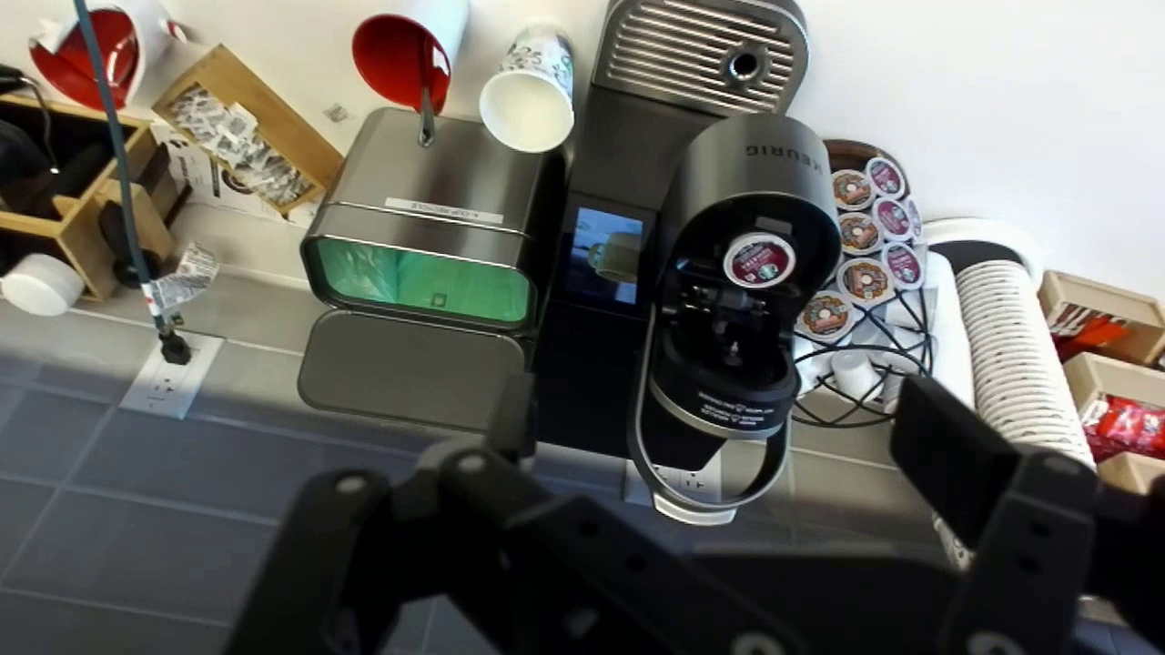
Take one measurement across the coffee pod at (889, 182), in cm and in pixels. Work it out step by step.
True size ≈ 5.1 cm
Endpoints: (875, 158), (898, 198)
Size in the image = √((898 - 875)² + (198 - 158)²) = 46 px
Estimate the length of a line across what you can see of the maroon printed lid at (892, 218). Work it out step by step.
True size ≈ 4.8 cm
Endpoints: (883, 198), (903, 240)
Size in the image = √((903 - 883)² + (240 - 198)²) = 47 px
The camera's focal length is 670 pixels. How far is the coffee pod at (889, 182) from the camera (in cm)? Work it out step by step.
Distance = focal length · true size / size in the image = 670 · 5.1 / 46 = 74.3 cm
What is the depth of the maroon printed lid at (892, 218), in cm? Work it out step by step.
Distance = focal length · true size / size in the image = 670 · 4.8 / 47 = 68.4 cm
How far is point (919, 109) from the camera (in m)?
0.690
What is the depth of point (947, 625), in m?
0.073
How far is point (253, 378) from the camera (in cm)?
78.5
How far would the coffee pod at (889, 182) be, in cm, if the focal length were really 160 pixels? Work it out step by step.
Distance = focal length · true size / size in the image = 160 · 5.1 / 46 = 17.7 cm
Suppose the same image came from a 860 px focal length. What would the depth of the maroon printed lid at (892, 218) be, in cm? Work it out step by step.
Distance = focal length · true size / size in the image = 860 · 4.8 / 47 = 87.8 cm
